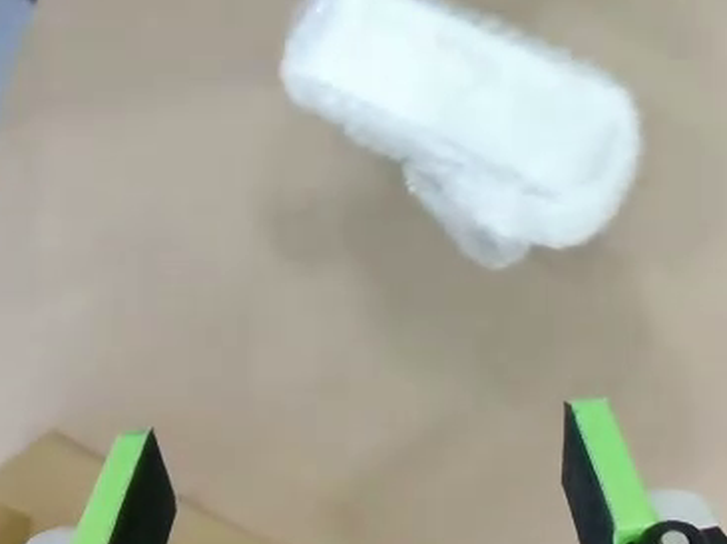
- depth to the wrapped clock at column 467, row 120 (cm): 28.0
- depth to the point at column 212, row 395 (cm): 41.9
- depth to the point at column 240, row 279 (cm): 39.9
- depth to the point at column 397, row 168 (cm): 37.0
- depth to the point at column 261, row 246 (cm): 39.3
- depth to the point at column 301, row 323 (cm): 39.8
